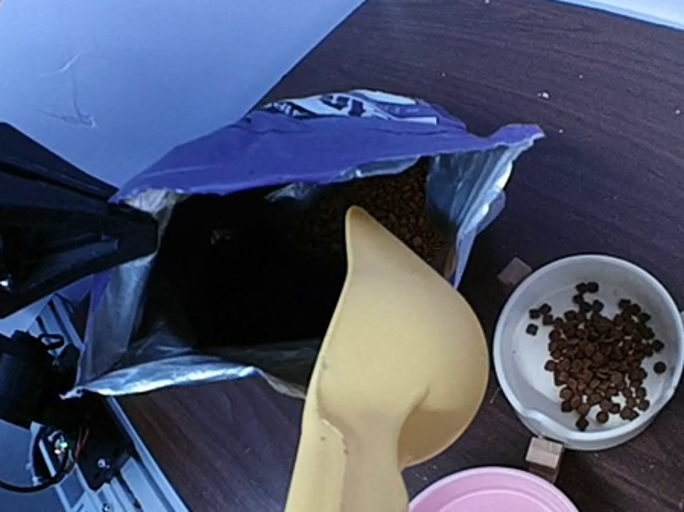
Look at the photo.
Q1. Compare the spot at pixel x=108, y=172 with the spot at pixel x=543, y=116: which one is closer to the camera?
A1. spot at pixel x=543, y=116

Q2. I'd like to know the distance between the yellow scoop located at x=395, y=360 and the cream bowl located at x=522, y=368. Give it in cm. Just the number.
A2. 24.4

Q3. Distance of the spot at pixel x=111, y=389 relative to the spot at pixel x=543, y=116? Give it in cm. Just the number.
A3. 45.2

Q4. Please tell me the depth of the yellow scoop located at x=395, y=360 as seen from the camera. Give it in cm. Just the number.
A4. 11.9

